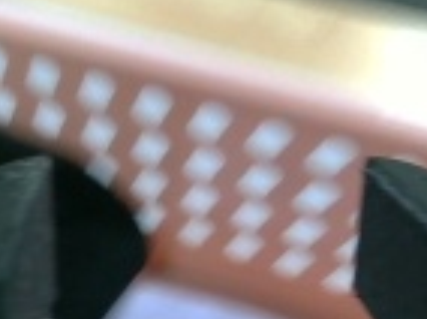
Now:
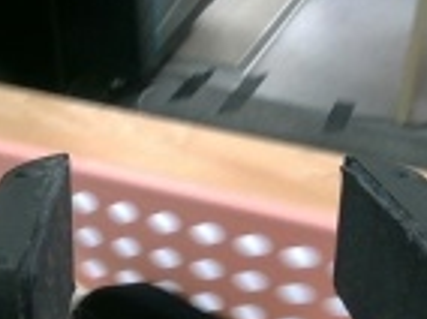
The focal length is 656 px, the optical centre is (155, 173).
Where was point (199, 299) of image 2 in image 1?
[98, 166]
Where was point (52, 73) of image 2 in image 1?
out of view
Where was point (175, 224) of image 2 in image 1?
[57, 78]
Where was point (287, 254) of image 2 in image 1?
[193, 119]
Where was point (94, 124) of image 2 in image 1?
out of view
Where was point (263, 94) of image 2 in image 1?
out of view
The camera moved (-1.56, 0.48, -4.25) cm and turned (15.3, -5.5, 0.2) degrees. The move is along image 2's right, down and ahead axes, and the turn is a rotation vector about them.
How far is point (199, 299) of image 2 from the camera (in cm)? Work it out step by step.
Same point in image 1: (98, 166)
Lens distortion: small
With the camera's turn undone = (98, 166) rotated by (-15.3, 5.5, -0.2) degrees = (161, 345)
Parallax in y = 345 - 299 = 46 px
Pixels from centre = 345 - 173 = 172 px
Depth = (focal length · move down - pixels from centre · move ahead) / parallax = (656 · 0.48 - 172 · (-4.25)) / 46 = (314.88 - (-731)) / 46 = 1045.88 / 46 = 22.7 cm
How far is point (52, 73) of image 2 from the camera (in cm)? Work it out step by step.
Same point in image 1: out of view, so can't triangulate
Estimated depth ≈ 148.4 cm
